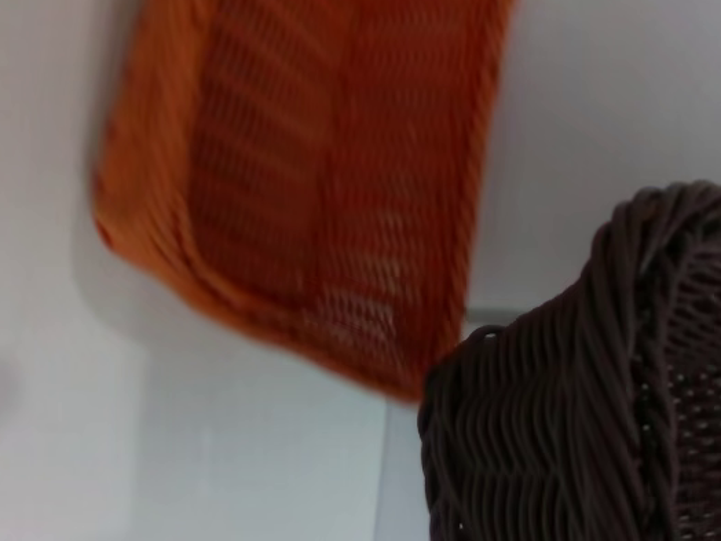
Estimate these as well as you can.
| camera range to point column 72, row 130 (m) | 0.336 |
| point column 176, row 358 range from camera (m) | 0.383 |
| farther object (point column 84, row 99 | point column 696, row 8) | point column 696, row 8 |
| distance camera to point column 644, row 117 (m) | 0.426 |
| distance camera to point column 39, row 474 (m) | 0.332 |
